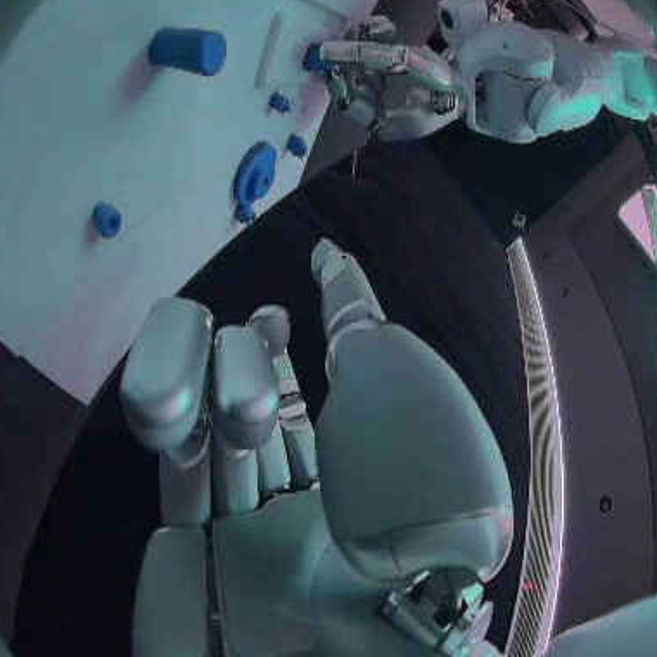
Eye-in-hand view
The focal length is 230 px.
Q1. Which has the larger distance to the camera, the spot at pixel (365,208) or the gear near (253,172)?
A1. The spot at pixel (365,208).

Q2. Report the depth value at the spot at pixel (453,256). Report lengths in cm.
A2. About 143 centimetres.

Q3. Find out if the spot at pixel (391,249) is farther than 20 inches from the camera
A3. Yes.

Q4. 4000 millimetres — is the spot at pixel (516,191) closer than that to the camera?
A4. Yes.

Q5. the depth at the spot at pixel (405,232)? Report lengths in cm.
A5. About 123 centimetres.

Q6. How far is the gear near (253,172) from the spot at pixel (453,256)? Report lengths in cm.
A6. About 155 centimetres.

